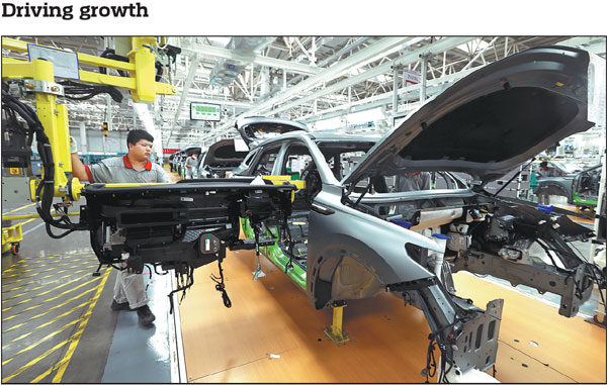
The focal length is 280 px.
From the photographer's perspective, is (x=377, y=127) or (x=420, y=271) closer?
(x=420, y=271)

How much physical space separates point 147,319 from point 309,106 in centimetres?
1456

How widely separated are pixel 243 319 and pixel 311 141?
183cm

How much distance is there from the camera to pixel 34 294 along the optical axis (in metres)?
3.26

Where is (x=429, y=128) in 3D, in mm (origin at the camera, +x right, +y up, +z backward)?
(838, 424, -1854)

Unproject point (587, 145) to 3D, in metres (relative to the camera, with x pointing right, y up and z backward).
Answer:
(13.69, 2.29, -13.45)

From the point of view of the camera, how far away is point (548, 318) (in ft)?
9.02

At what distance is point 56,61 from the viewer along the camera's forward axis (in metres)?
2.18

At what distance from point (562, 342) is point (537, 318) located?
0.35m

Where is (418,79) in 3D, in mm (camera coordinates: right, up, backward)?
(2429, 2397, -5895)

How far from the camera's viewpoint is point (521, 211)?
2.43 m

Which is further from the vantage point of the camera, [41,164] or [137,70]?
[137,70]

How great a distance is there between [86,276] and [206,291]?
1.86 m

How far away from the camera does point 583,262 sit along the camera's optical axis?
2096mm

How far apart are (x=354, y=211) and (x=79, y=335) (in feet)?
8.82

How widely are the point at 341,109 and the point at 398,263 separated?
10.6 m

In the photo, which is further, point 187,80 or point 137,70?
point 187,80

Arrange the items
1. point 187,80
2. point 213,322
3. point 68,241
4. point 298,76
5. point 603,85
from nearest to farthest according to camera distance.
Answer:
point 603,85
point 213,322
point 68,241
point 187,80
point 298,76

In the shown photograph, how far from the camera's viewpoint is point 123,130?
95.0ft

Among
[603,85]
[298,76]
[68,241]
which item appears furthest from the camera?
[298,76]

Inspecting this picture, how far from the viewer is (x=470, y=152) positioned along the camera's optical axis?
2.39 metres

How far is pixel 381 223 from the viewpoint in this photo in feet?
5.08

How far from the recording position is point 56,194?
6.54ft
